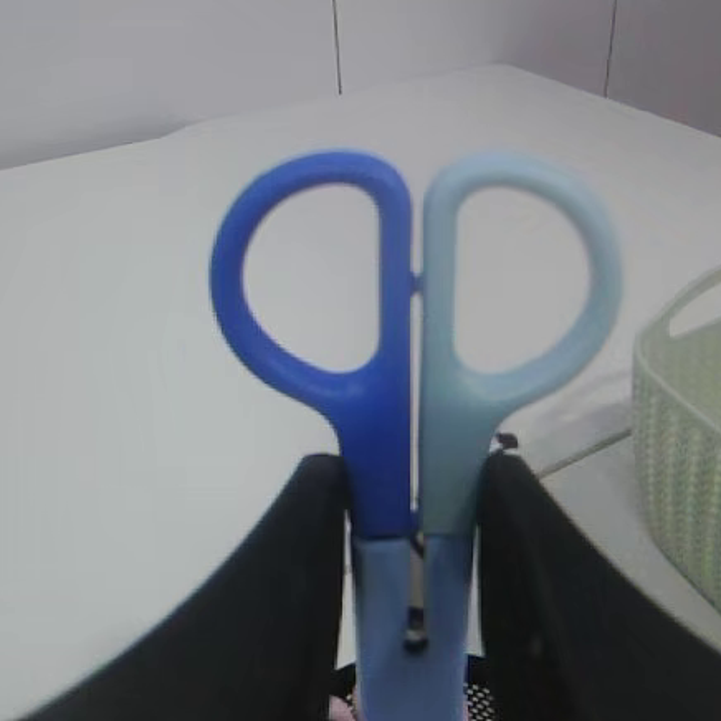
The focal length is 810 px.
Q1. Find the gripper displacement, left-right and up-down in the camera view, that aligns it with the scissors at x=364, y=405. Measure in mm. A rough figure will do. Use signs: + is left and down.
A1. +7, -20

